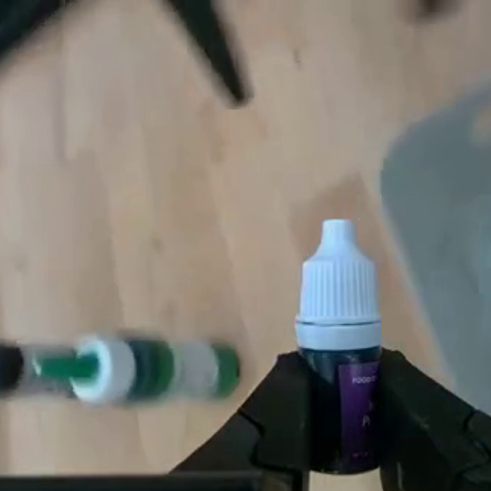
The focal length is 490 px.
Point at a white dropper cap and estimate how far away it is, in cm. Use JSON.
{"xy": [339, 324], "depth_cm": 9.4}
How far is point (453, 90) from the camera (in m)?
0.25
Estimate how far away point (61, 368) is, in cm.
20.1
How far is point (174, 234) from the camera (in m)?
0.33
